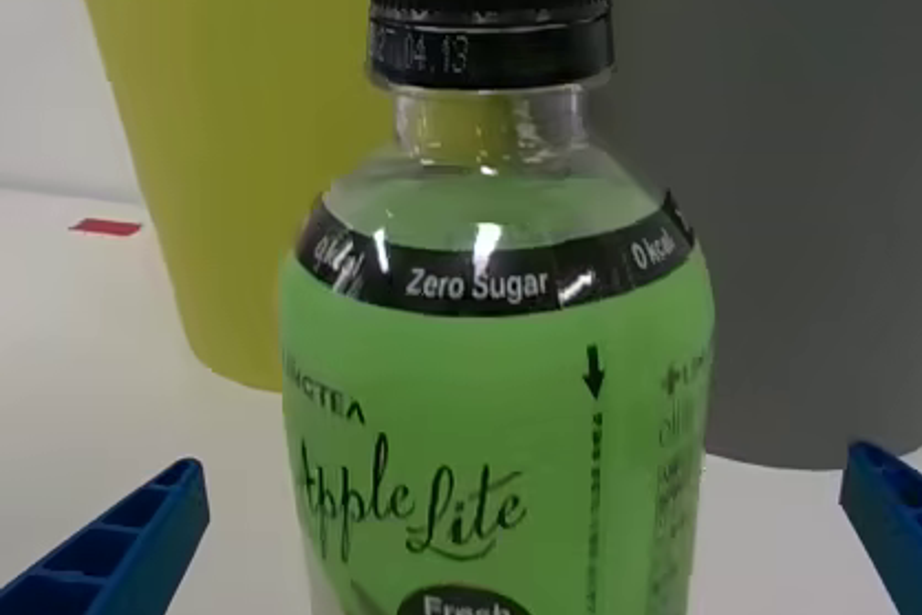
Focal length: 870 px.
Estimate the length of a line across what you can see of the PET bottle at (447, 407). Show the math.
True size: about 5.7 cm
Edge pixels: (283, 407), (706, 407)
Apparent size = 706 - 283 = 423 px
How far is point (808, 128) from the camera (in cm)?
26.3
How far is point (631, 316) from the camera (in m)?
0.10
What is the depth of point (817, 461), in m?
0.32
